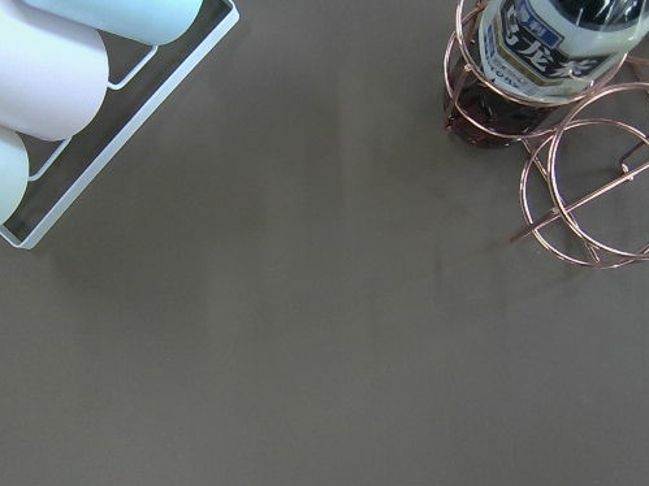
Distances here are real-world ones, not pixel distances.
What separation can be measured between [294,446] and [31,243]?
234 millimetres

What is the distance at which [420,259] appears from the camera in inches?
16.19

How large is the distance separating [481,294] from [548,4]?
0.210 meters

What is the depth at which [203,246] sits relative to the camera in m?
0.425

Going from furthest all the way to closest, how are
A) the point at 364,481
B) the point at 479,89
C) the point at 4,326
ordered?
the point at 4,326 → the point at 364,481 → the point at 479,89

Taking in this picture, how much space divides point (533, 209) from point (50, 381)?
1.168 feet

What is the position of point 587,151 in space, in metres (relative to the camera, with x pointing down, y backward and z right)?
(-0.062, -0.410, 0.177)

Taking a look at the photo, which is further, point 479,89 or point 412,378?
point 412,378

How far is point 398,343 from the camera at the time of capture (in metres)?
0.406

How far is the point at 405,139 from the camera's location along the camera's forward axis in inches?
16.57

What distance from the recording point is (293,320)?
1.359 ft

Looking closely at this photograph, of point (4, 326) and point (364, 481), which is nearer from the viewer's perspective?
point (364, 481)

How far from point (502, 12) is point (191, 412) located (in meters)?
0.312

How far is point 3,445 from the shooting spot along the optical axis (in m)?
0.422

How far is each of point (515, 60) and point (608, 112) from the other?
17.0 cm

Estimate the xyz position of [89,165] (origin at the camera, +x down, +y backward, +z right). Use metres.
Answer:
(-0.055, -0.436, -0.168)

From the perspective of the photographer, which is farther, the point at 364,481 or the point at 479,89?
the point at 364,481

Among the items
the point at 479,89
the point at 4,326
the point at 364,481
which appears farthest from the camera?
the point at 4,326

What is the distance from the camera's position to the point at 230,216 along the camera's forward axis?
1.397 feet

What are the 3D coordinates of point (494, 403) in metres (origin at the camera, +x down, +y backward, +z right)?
(0.107, -0.397, 0.113)

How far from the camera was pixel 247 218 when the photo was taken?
1.393 ft

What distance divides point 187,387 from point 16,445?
0.426 feet

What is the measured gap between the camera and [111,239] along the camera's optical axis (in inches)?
16.99
